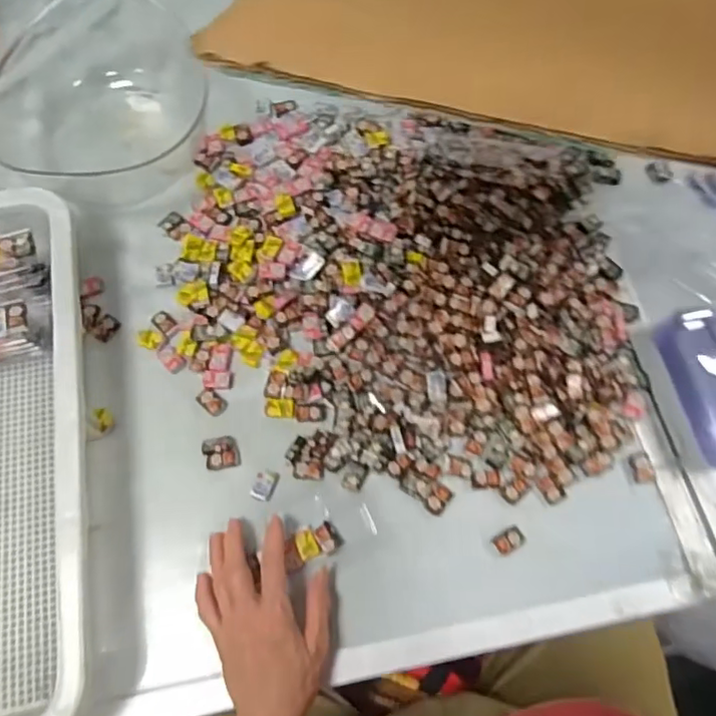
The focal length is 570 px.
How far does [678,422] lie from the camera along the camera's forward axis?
0.533 meters

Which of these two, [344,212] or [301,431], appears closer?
[301,431]

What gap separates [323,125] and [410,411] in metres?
0.352

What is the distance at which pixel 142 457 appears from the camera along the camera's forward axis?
0.527 meters

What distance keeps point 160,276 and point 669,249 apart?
533 mm

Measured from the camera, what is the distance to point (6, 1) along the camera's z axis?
76.3 centimetres

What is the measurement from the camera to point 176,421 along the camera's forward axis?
53.9 cm

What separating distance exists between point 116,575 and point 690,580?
488 millimetres

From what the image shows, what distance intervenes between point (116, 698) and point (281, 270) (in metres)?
0.402

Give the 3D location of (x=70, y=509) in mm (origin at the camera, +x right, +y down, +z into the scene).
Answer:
(-225, 119, 449)

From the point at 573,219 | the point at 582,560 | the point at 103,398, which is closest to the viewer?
the point at 582,560

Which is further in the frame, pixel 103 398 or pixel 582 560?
pixel 103 398

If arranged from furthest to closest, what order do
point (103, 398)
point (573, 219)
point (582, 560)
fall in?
point (573, 219) > point (103, 398) > point (582, 560)

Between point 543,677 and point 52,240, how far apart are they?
0.637m

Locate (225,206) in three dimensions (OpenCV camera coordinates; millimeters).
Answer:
(-145, -166, 628)

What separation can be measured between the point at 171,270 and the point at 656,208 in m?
0.519

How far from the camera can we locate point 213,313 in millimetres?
576

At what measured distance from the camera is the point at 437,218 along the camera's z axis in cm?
58.1

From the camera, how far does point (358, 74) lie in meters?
0.295

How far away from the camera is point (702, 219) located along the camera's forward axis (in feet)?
1.991

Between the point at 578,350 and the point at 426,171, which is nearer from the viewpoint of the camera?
the point at 578,350

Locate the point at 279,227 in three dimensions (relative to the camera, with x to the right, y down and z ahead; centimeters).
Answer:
(-8.4, -14.0, 61.3)

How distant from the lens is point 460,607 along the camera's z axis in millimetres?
476
